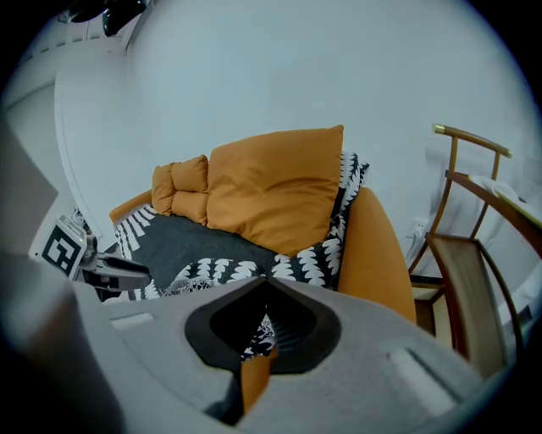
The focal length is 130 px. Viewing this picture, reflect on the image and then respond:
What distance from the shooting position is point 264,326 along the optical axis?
0.192m

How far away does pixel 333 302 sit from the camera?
0.065m

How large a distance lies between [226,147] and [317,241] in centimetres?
43.1

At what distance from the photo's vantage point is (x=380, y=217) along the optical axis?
0.773 ft

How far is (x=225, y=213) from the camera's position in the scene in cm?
44.9

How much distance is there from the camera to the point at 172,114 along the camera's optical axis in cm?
59.8

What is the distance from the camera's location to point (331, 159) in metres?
0.283

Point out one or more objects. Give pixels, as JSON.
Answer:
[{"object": "wooden chair", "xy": [474, 280]}]

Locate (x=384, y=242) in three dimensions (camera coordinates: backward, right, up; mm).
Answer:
(-175, 197, -49)

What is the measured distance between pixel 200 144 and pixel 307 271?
2.603 feet

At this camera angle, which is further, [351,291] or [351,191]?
[351,191]

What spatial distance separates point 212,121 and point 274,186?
0.514 metres

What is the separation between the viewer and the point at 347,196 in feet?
1.136

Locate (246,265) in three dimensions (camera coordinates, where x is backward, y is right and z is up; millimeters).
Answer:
(-284, -53, -119)

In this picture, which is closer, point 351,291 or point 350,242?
point 351,291

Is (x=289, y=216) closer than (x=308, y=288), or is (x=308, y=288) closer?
(x=308, y=288)

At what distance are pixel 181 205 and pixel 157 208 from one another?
32.8cm

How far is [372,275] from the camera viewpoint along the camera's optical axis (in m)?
0.140
